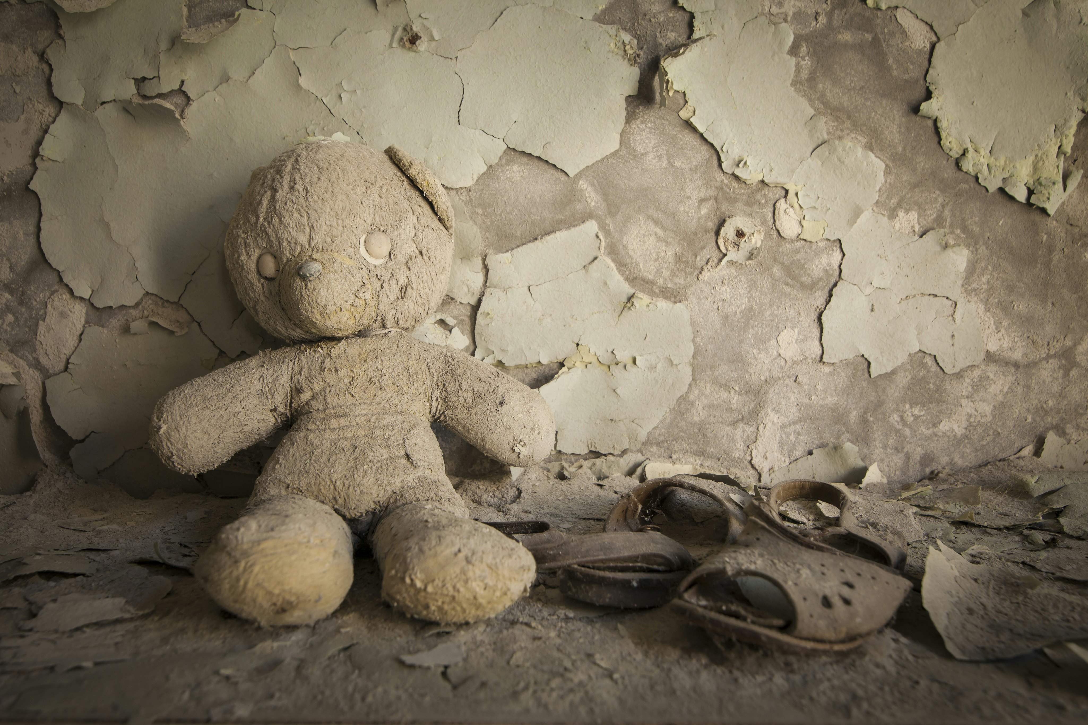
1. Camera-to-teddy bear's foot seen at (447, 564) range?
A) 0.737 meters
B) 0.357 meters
B
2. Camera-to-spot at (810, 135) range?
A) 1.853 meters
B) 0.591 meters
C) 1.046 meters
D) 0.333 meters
B
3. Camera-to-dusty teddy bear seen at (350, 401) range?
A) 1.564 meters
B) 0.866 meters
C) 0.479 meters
C
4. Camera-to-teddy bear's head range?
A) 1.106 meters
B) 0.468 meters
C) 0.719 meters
B
